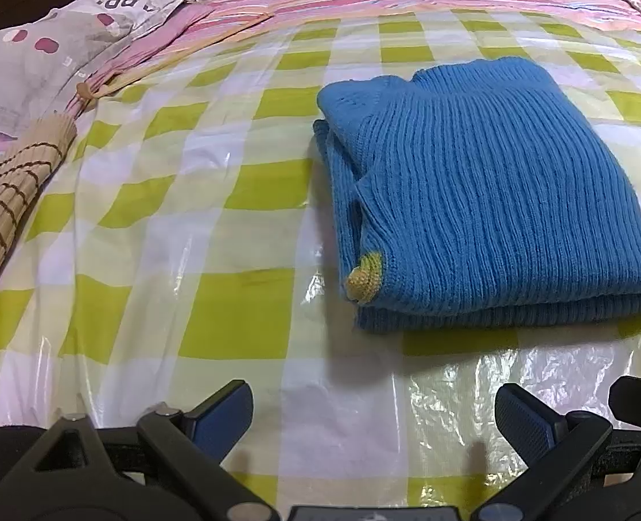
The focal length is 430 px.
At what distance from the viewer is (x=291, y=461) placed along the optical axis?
6.45 inches

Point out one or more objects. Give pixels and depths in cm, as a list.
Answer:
- blue ribbed knit sweater [485,200]: 17.9 cm
- green-and-white checked plastic sheet [170,212]: 29.2 cm

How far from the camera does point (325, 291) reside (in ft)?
0.728

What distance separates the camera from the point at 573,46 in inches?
16.53

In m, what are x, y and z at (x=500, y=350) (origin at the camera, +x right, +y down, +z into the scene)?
(0.082, 0.041, 0.182)

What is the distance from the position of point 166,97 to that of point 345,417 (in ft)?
1.336

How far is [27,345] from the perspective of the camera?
23.6 cm

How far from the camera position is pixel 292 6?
75.7cm

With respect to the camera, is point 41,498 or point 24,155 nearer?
point 41,498

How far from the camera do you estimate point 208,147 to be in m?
0.341

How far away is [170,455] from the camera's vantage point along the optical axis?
3.02 inches

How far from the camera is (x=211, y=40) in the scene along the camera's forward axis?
645mm

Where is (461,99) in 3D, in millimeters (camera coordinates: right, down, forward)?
(86, -103, 247)

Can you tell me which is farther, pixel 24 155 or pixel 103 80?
pixel 103 80

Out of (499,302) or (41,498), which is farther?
(499,302)

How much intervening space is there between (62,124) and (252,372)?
1.256 feet

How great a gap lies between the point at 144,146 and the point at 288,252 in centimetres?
21.5

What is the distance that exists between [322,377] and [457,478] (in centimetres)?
7.4
